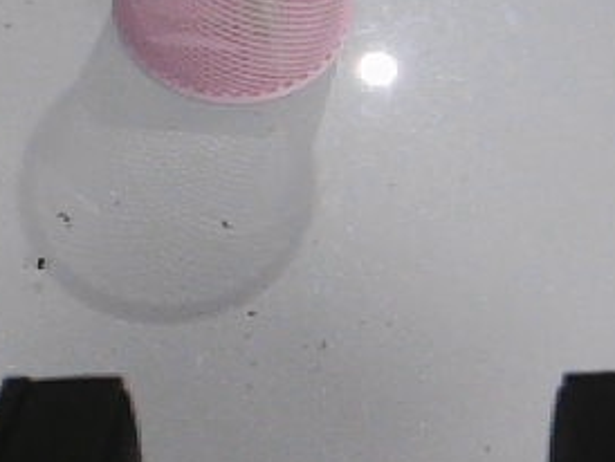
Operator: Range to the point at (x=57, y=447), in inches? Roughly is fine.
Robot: That's 4 in.
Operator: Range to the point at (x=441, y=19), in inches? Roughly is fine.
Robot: That's 15 in.
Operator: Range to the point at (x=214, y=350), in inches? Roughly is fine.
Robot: That's 13 in.
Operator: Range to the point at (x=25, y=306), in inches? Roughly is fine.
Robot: That's 13 in.
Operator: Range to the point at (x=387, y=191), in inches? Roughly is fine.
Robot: That's 14 in.
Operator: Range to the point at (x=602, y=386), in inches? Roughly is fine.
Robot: That's 4 in.
